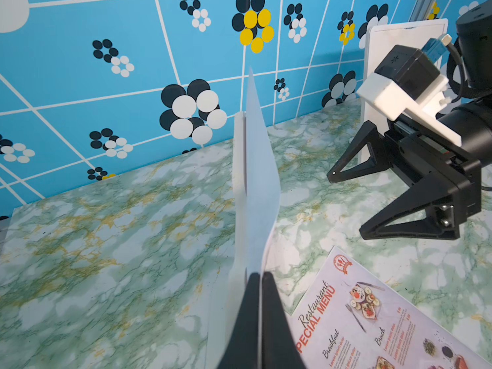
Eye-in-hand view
How much must you move, and which ways, to put your fingers on the menu? No need to be exact.
Answer: The menu is 16 cm to the right, 29 cm down and 14 cm forward.
